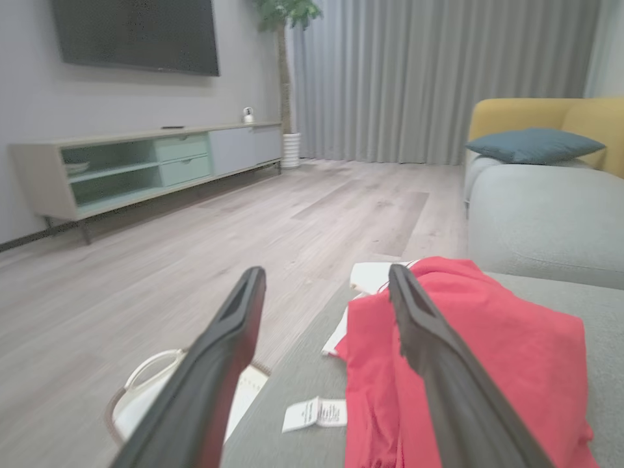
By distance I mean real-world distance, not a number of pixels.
Question: Can you estimate how far the spot at pixel x=329, y=124 is from the spot at pixel x=523, y=25? Roughly is fine.
Answer: 2.1 m

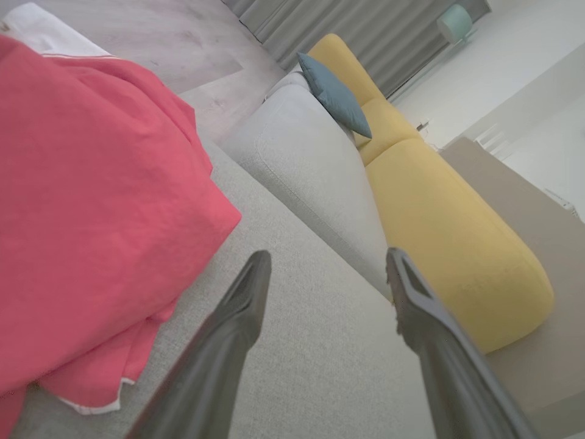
Question: Can you estimate how far the blue pillow near x=336, y=97 is from the spot at pixel x=291, y=103? Roughly is fine.
Answer: 0.6 m

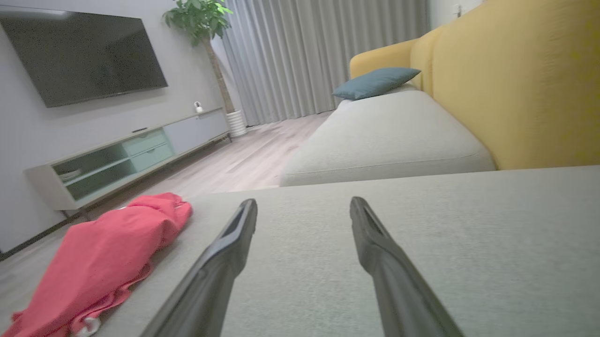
Question: Can you estimate how far the blue pillow near x=374, y=81 is from the spot at pixel x=405, y=237? Roughly is fine.
Answer: 1.5 m

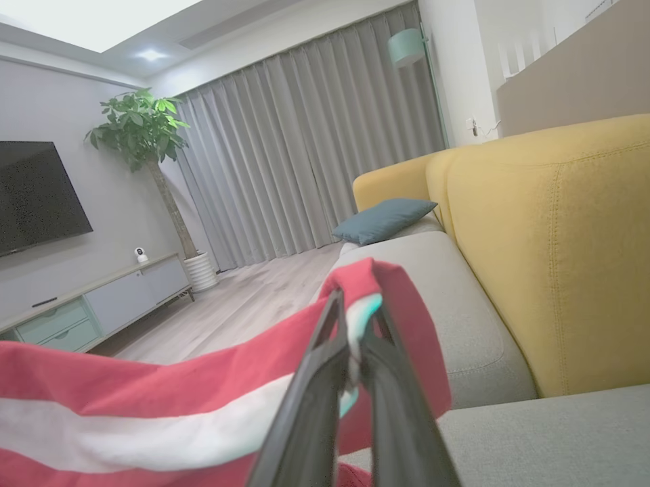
Question: Can you estimate how far the spot at pixel x=531, y=36 is from the striped hem near x=121, y=406? Roughly is fine.
Answer: 1.9 m

